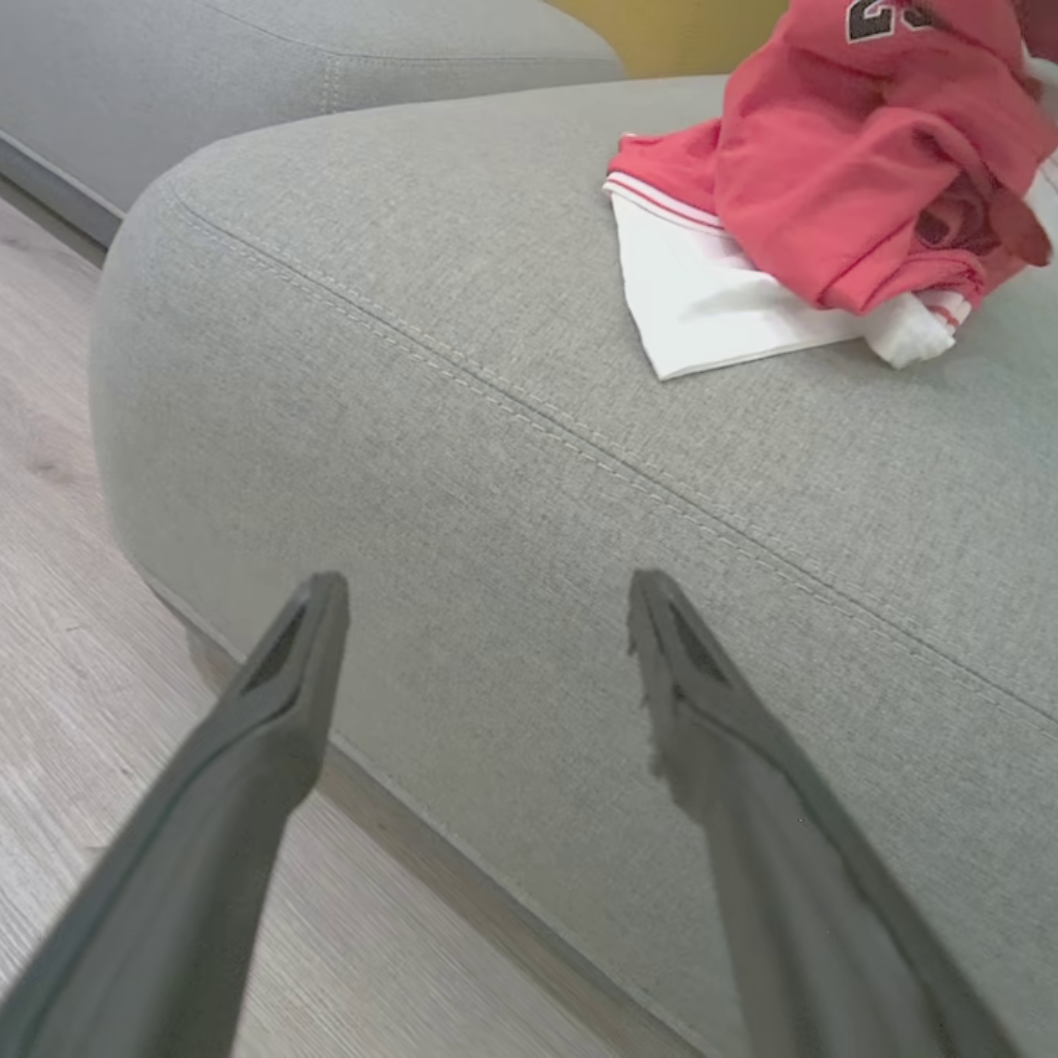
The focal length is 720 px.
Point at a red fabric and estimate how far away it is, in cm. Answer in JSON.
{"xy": [860, 166], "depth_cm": 25.9}
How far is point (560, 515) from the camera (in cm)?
24.9
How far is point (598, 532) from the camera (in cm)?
24.4
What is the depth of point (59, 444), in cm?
63.5
